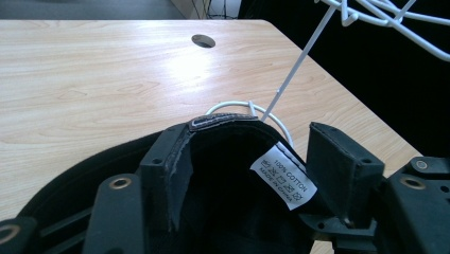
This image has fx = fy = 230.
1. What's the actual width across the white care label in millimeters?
20mm
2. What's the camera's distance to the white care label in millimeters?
123mm
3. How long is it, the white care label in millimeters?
33mm
